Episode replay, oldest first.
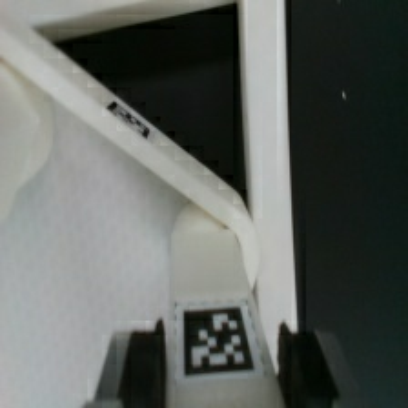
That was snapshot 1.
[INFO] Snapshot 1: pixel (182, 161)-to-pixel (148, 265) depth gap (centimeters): 3
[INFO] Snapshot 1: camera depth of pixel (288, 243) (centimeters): 16
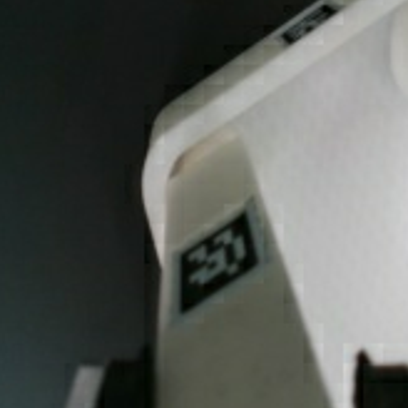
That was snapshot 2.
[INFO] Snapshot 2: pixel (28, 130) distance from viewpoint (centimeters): 18
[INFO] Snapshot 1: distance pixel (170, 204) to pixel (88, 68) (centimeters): 7
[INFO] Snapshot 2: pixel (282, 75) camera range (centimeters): 15
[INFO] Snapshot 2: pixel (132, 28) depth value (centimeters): 17
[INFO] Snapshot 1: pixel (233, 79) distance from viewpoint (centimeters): 17
